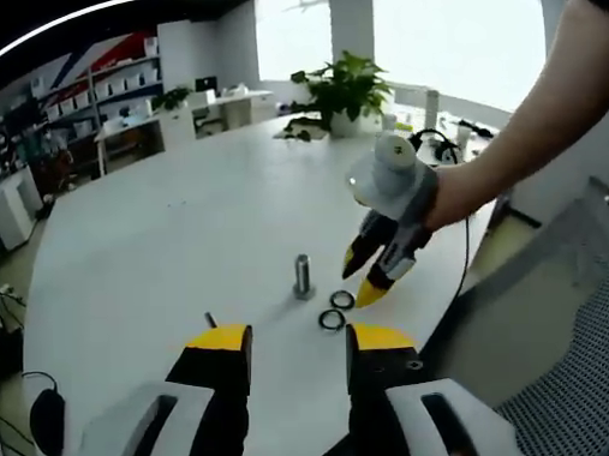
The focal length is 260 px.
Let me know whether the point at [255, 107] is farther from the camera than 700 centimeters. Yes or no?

No

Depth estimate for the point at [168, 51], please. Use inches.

The point at [168, 51] is at a depth of 145.6 inches.

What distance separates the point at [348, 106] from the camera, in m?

The camera is separated from the point at [348, 106] by 0.850 meters.

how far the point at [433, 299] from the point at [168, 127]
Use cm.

The 3D distance between the point at [433, 299] and the point at [168, 127] comes to 296.7 centimeters.

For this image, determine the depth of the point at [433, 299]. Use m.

Looking through the camera, the point at [433, 299] is about 0.325 meters away.

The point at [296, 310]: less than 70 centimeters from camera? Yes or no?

Yes

